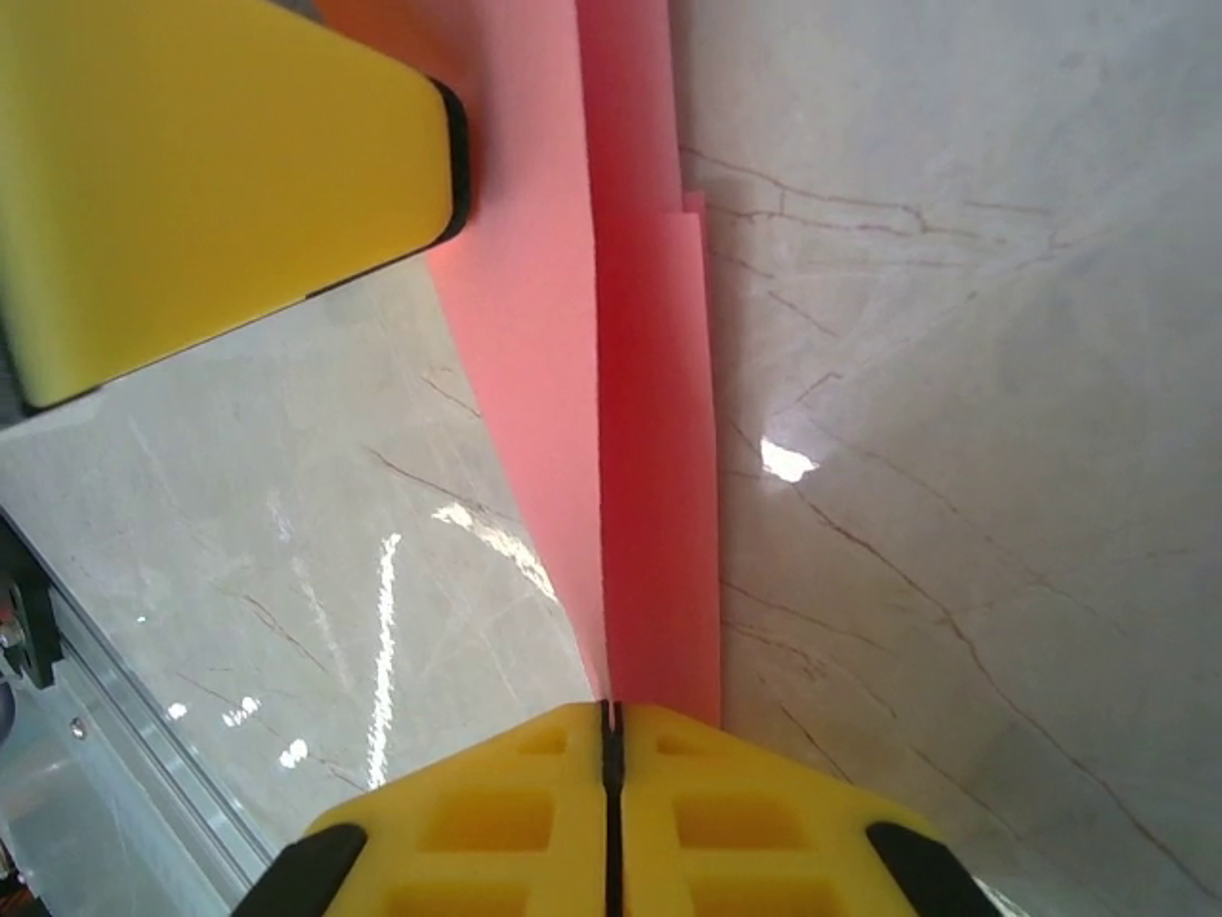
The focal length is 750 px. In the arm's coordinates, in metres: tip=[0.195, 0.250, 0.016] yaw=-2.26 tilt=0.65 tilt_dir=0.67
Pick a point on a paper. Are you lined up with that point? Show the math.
Paper: pixel (569, 285)
Spot straight below the gripper: (657, 703)
Offset right in the picture ≈ -0.008 m
Offset up in the picture ≈ 0.055 m
Picture right, in the arm's axes = (cos(yaw), sin(yaw)) = (cos(-2.26), sin(-2.26)) = (-0.636, -0.772)
Picture up, in the arm's axes = (-sin(yaw), cos(yaw)) = (0.772, -0.636)
Move = offset right × picture right + offset up × picture up = -0.008 × (-0.636, -0.772) + 0.055 × (0.772, -0.636) = (0.048, -0.029) m
Goal = tip + move = (0.195, 0.250) + (0.048, -0.029) = (0.243, 0.221) m
Length of the move = √(0.048² + (-0.029)²) = 0.056 m
Lined up (within 0.02 m)? 0.056 ≥ 0.02, so no
